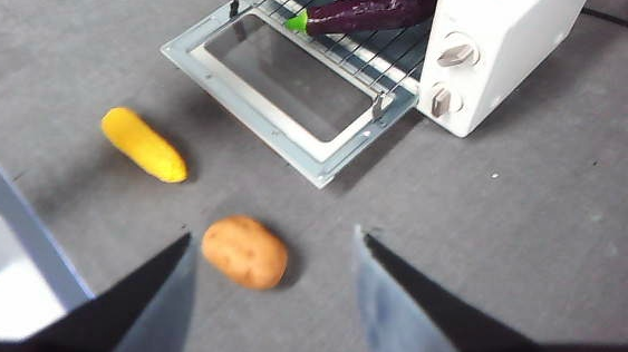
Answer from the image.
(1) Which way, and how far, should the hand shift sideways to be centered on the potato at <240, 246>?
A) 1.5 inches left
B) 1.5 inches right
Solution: A)
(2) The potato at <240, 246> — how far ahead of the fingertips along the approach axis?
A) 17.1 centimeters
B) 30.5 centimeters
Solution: B)
